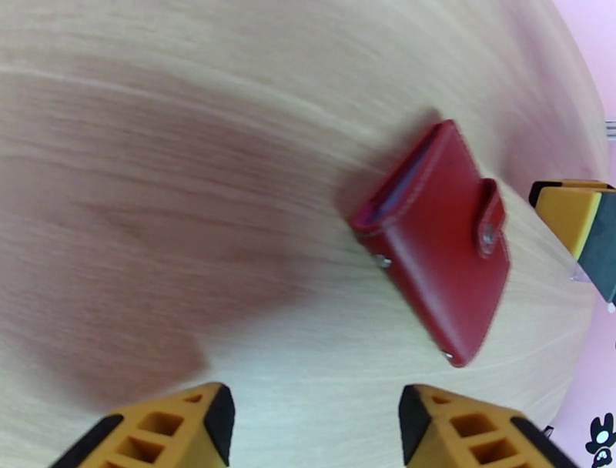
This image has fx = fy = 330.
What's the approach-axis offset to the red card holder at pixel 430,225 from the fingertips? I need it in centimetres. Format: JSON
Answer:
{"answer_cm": 4.8}
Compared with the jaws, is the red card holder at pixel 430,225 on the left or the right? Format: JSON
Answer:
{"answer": "right"}
